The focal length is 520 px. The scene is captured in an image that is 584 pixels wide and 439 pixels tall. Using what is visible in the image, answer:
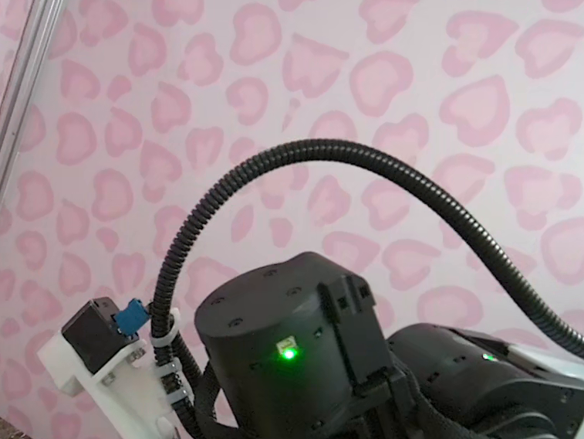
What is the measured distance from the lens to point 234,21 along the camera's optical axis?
2.438 ft

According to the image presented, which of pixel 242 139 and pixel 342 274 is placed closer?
pixel 342 274

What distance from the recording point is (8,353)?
74.0 cm

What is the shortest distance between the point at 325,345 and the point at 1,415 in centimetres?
74.8

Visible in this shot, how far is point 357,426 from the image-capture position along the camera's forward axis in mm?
237

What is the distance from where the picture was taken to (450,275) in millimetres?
727

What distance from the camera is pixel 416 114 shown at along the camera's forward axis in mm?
736

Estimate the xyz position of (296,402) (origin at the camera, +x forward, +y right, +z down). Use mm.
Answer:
(218, 2, 71)

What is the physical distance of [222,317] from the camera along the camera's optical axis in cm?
22.6

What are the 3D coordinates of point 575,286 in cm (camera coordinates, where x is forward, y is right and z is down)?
(72.0, 31.3, 8.1)

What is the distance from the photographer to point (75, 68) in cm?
74.6

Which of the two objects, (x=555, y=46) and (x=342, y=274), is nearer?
(x=342, y=274)

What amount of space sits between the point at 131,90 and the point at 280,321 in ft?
2.028

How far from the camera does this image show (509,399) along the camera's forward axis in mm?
247

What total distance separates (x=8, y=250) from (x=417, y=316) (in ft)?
1.976

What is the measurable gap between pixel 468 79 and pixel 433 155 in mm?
87

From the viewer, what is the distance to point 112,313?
26.9cm

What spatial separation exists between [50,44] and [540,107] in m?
0.637

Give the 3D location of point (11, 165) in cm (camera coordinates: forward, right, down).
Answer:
(74.5, -43.1, -8.6)

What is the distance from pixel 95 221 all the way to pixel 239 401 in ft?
1.932
